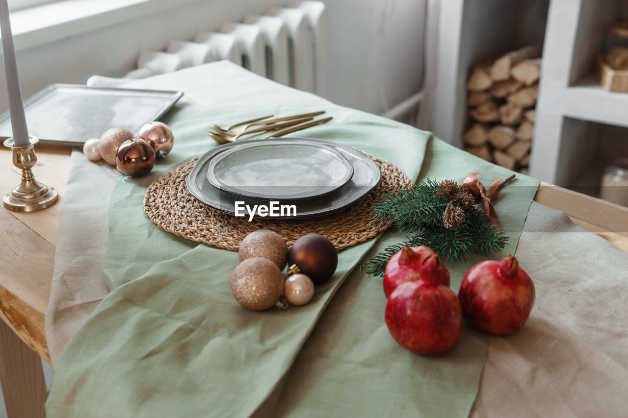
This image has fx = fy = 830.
**Question:** Ignoring perspective, which is bigger, the gold cutlery set at pixel (266, 127) or the woven rattan placemat at pixel (234, 230)? Reply in plain English.
**Answer:** Out of the gold cutlery set at pixel (266, 127) and the woven rattan placemat at pixel (234, 230), the one that is bigger in person is the woven rattan placemat.

**Question:** Longest side of the large gray platter at pixel (306, 205) — how long? Reply in plain English.
**Answer:** The true length of the large gray platter at pixel (306, 205), not its pixel size, is 26.1 cm.

**Question:** Work out how far the pine needle sprig at pixel (431, 225) is from the camera's viewpoint. Reply in plain English.
**Answer:** The z-distance from the camera to the pine needle sprig at pixel (431, 225) is 105.2 cm.

**Question:** What depth does the camera see the gold cutlery set at pixel (266, 127) at? Reply in plain English.
**Answer:** By my estimate, the gold cutlery set at pixel (266, 127) is 137.7 cm from the camera.

